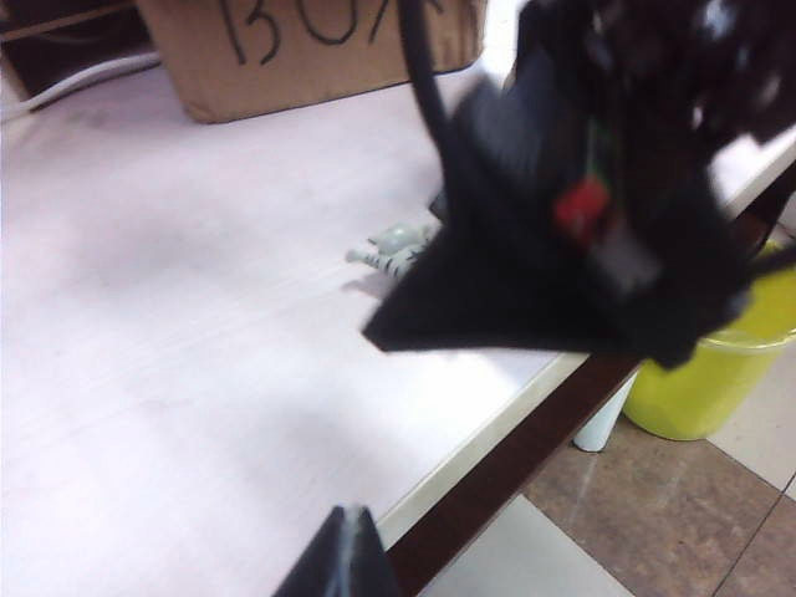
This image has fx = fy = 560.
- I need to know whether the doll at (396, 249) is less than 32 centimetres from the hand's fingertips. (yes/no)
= yes
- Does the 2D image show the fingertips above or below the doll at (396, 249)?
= below
